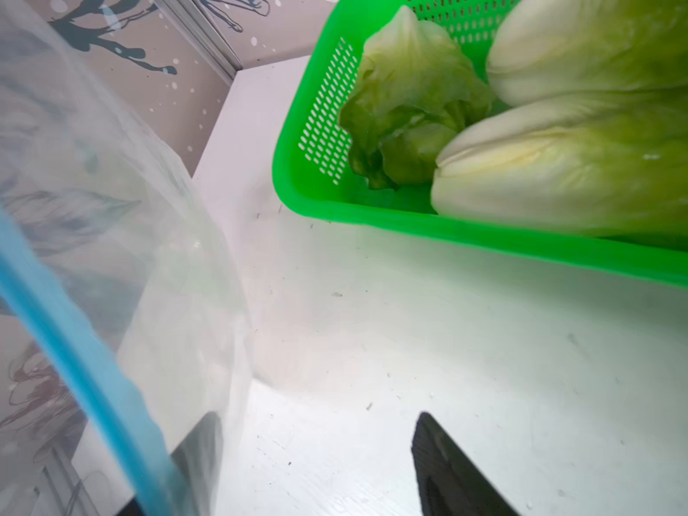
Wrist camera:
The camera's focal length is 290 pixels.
Check the distance from my fingertips to the green basket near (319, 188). Give it in cm. Answer in JSON.
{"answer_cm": 26.1}
